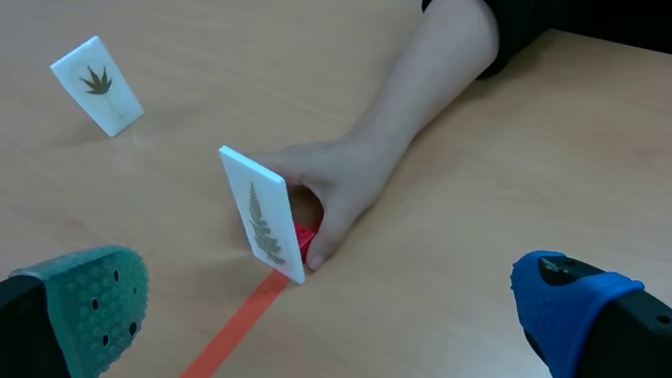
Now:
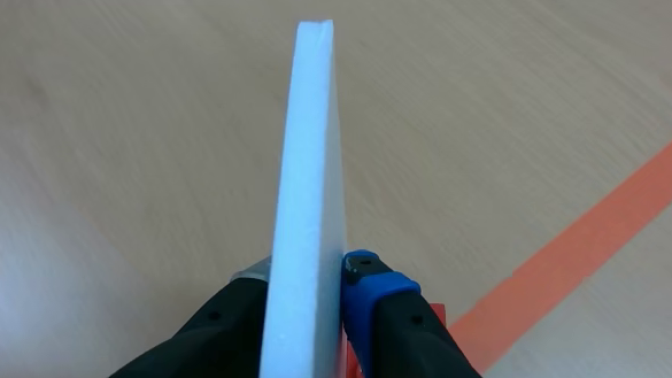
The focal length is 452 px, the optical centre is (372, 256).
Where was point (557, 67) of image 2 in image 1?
[326, 129]
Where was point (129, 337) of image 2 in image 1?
[159, 296]
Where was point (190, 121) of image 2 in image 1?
[156, 208]
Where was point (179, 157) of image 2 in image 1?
[156, 225]
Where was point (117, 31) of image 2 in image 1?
[103, 180]
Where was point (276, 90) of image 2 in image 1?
[193, 182]
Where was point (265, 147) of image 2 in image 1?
[195, 208]
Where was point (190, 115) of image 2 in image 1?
[155, 206]
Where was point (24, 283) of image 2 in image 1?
hidden
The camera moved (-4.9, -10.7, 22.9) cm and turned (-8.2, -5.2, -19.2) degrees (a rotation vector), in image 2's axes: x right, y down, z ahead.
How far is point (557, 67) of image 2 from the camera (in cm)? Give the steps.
Same point in image 1: (326, 129)
Lens distortion: small
Without the rotation = (326, 129) rotated by (8.2, 5.2, 19.2) degrees = (423, 55)
Disparity in x = 423 - 557 = -134 px
Pixels from centre = 423 - 372 = 51 px
Depth = (focal length * move right - pixels from centre * move ahead) / disparity = (452 * (-4.9) - 51 * 22.9) / (-134) = (-2214.8 - 1167.9) / (-134) = -3382.7 / (-134) = 25.2 cm
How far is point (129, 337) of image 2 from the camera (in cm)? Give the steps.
Same point in image 1: (159, 296)
Lens distortion: small
Without the rotation = (159, 296) rotated by (8.2, 5.2, 19.2) degrees = (214, 169)
Disparity in y = 169 - 337 = -168 px
Pixels from centre = 169 - 256 = -87 px
Depth = (focal length * move down - pixels from centre * move ahead) / disparity = (452 * (-10.7) - (-87) * 22.9) / (-168) = (-4836.4 - (-1992.3)) / (-168) = -2844.1 / (-168) = 16.9 cm
